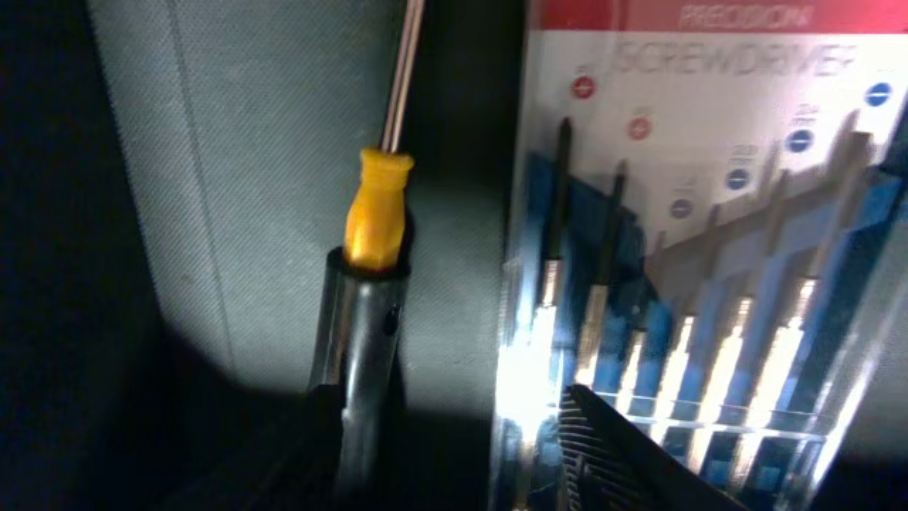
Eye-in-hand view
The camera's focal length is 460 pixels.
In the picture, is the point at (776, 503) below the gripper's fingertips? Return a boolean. True.
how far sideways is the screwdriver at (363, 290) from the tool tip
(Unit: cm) Left 2 cm.
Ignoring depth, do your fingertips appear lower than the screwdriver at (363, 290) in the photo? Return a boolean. True.
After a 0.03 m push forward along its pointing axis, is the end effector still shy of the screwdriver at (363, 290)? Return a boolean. False
